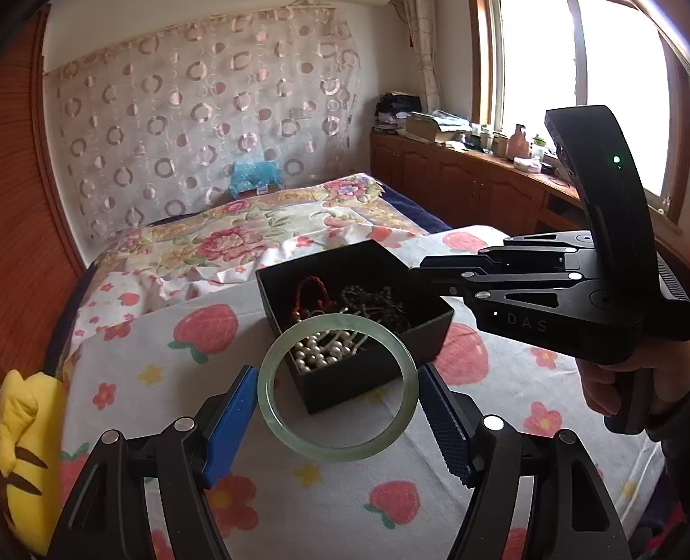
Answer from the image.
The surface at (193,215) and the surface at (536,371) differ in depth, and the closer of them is the surface at (536,371).
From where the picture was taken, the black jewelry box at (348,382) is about 187 mm away.
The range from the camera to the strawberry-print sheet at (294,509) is 133 mm.
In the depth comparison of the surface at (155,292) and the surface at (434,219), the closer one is the surface at (155,292).
